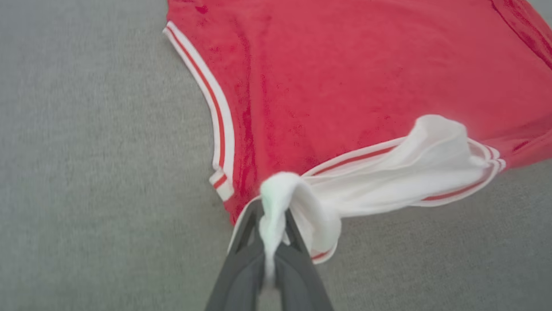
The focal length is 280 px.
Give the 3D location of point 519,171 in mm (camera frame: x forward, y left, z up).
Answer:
(230, -204, -14)

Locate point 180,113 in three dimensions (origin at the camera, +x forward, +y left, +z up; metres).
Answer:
(0.225, 0.076, 0.034)

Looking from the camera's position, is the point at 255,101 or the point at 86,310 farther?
the point at 255,101

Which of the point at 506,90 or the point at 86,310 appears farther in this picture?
the point at 506,90

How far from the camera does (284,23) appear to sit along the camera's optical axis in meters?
0.27

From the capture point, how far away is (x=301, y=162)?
21.0 centimetres

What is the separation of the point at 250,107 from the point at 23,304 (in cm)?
19.8

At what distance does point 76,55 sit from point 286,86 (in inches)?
7.66

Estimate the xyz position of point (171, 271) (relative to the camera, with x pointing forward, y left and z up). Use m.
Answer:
(0.177, 0.067, -0.075)

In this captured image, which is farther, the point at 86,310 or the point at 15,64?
the point at 15,64

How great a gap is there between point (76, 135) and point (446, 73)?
0.32m

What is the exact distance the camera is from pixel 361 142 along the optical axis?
0.730 ft

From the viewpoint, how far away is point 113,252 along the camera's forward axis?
0.583 ft

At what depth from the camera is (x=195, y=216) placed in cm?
19.2

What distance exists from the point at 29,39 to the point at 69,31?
0.04m

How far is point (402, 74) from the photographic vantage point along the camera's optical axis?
10.12 inches

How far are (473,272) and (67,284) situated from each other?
27.4 centimetres

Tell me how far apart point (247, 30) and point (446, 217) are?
8.99 inches

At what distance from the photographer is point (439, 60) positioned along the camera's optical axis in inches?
10.60

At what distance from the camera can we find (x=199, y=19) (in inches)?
10.16

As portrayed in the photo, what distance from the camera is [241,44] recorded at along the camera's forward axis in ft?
0.84
